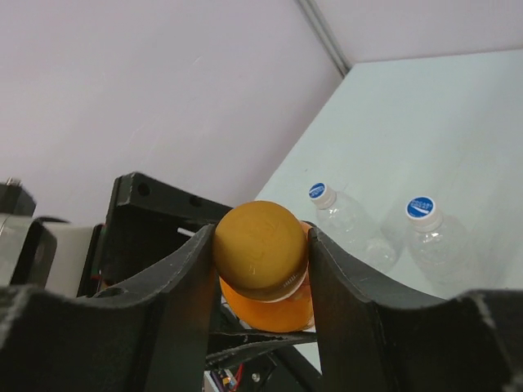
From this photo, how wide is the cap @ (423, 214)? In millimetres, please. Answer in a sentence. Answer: Width-wise, the cap @ (423, 214) comes in at 28 millimeters.
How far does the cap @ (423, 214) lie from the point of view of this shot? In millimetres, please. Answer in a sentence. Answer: From the viewpoint of this photo, the cap @ (423, 214) is 308 millimeters away.
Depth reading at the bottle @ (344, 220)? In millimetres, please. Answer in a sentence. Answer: Judging by eye, the bottle @ (344, 220) is 438 millimeters from the camera.
